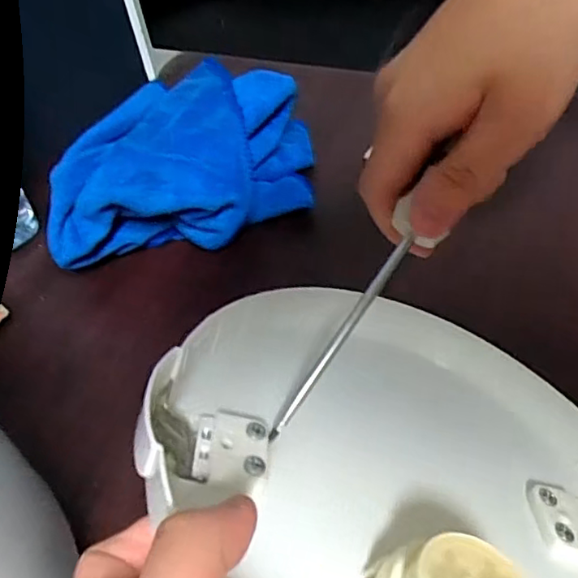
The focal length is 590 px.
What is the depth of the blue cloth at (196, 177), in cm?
42.8
